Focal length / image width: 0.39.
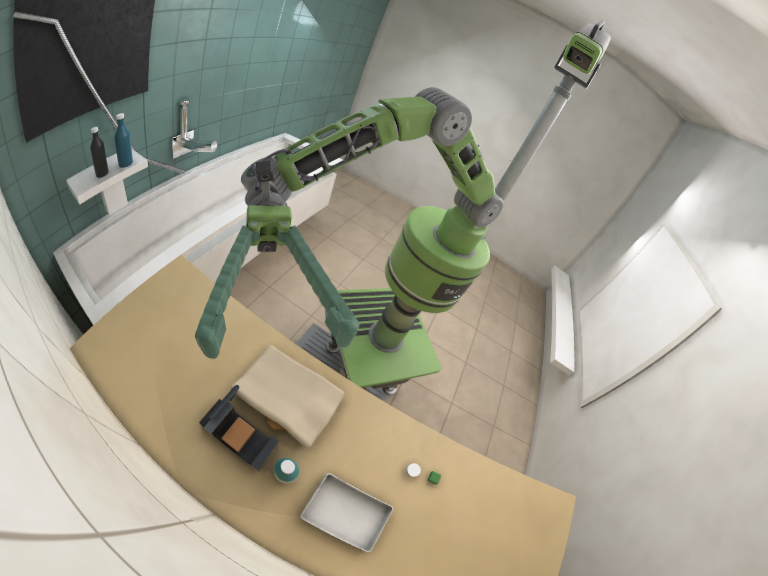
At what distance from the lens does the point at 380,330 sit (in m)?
1.461

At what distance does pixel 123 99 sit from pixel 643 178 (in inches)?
164.21

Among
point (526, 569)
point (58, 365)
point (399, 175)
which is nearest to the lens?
point (58, 365)

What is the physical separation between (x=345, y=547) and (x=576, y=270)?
10.937 feet

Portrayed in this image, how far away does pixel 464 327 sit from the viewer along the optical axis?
254.5 cm

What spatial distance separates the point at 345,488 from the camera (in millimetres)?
727

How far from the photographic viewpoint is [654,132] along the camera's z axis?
1777 mm

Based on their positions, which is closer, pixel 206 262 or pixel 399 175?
pixel 206 262

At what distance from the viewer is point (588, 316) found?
219.4 centimetres

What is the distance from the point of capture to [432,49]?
233.8 centimetres

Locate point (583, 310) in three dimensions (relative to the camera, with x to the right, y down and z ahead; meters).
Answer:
(1.834, 0.207, 2.324)

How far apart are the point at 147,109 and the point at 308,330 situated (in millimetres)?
1768

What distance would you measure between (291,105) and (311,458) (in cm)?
261.9

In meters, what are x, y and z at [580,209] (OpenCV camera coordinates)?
(2.110, -0.843, 2.658)

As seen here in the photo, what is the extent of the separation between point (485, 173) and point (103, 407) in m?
1.268

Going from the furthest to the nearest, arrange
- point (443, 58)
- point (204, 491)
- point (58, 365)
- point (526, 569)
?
1. point (443, 58)
2. point (526, 569)
3. point (204, 491)
4. point (58, 365)

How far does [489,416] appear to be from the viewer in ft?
6.672

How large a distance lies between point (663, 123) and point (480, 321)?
2820 mm

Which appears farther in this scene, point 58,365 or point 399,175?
point 399,175

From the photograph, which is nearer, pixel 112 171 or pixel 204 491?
pixel 204 491

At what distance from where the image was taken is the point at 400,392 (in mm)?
1954

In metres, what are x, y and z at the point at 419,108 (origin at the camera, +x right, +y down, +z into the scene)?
(0.067, -0.337, 0.489)

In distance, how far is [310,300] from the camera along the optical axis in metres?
2.199
